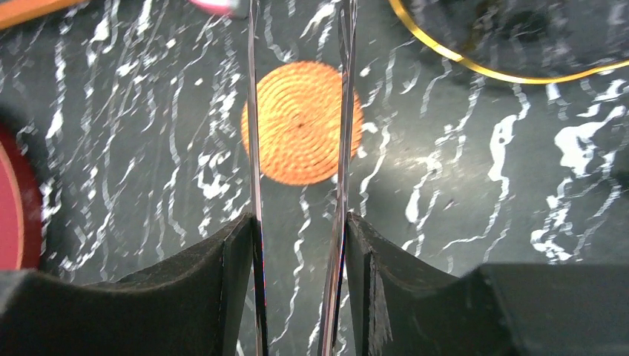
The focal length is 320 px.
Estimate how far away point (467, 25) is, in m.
0.257
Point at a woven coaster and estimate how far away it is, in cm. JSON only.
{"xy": [300, 92], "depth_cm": 27.9}
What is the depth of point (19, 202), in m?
0.311
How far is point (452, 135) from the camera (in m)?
0.262
